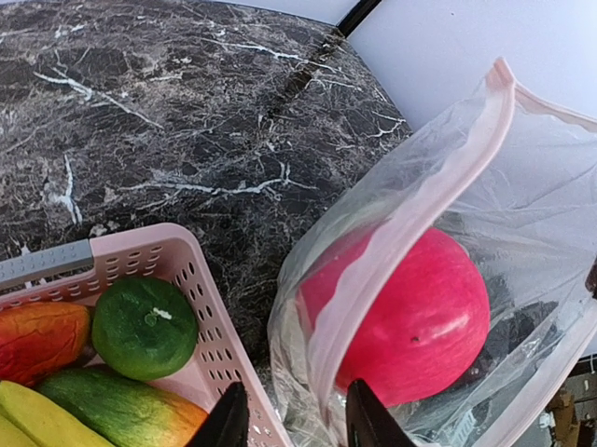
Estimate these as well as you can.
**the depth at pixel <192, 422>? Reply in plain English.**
Pixel <192, 422> has a depth from the camera of 16.8 centimeters.

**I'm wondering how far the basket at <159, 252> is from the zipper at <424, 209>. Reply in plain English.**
The straight-line distance between the zipper at <424, 209> and the basket at <159, 252> is 16.9 centimeters.

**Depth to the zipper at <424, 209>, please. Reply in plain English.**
The range from the camera to the zipper at <424, 209> is 7.8 centimeters.

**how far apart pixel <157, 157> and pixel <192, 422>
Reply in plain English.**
The real-world distance between pixel <157, 157> and pixel <192, 422> is approximately 23.7 centimeters.

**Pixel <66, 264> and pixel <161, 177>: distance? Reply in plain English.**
Measured in 3D, the distance from pixel <66, 264> to pixel <161, 177> is 15.8 centimeters.

